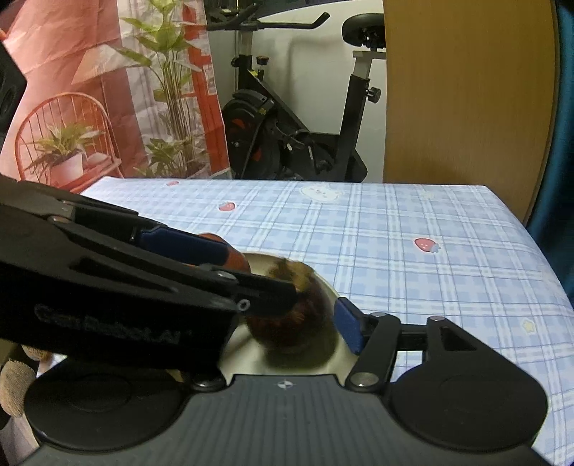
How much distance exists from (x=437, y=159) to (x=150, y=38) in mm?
1066

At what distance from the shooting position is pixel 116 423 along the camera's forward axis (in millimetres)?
35

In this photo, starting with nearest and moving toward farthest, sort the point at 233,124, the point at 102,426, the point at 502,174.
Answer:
the point at 102,426 → the point at 502,174 → the point at 233,124

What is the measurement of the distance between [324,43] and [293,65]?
229mm

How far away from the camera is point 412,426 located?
0.123 ft

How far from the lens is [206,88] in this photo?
1.02 meters

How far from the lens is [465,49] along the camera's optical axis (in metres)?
0.27

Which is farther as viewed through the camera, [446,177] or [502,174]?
[446,177]

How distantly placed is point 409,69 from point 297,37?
3.245ft

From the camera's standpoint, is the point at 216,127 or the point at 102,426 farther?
the point at 216,127

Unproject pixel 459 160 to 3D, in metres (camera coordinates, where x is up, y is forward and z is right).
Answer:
(0.130, 0.383, 0.307)

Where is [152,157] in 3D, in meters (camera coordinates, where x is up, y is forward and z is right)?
(0.318, 0.977, -0.544)

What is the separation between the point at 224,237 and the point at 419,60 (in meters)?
0.42

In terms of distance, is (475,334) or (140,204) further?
(140,204)

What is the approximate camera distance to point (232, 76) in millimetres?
1330

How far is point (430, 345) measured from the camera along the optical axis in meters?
0.07

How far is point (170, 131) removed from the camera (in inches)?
38.84

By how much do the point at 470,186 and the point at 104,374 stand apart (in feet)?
1.62

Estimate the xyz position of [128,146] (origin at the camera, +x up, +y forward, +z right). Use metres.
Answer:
(0.346, 0.880, -0.611)

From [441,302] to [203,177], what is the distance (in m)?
1.17

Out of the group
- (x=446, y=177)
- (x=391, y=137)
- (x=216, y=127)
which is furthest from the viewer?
(x=216, y=127)

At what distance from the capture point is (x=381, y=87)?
0.95 metres

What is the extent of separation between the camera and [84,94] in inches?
25.88
